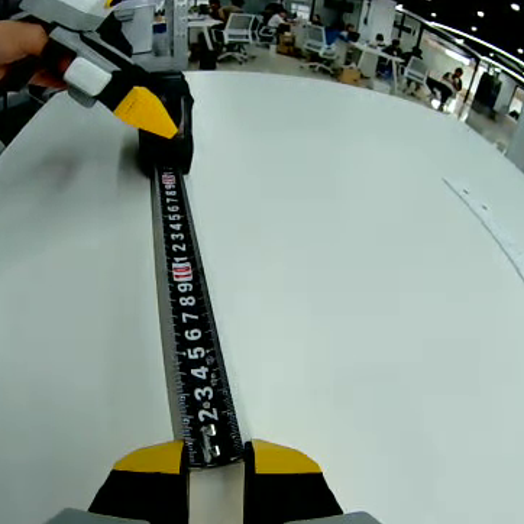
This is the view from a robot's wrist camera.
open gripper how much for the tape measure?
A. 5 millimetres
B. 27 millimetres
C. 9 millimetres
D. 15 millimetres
B. 27 millimetres
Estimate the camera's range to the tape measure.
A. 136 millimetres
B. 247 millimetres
A. 136 millimetres
